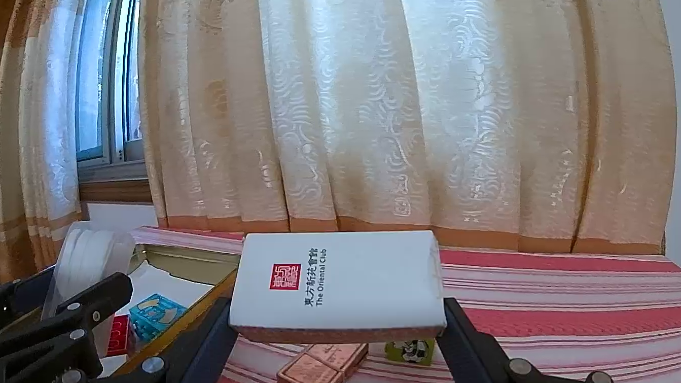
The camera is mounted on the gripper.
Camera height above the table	18.6 cm
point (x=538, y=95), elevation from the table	25.7 cm
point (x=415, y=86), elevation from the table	25.5 cm
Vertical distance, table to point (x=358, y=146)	16.1 cm
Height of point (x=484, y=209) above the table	6.8 cm
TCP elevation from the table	11.5 cm
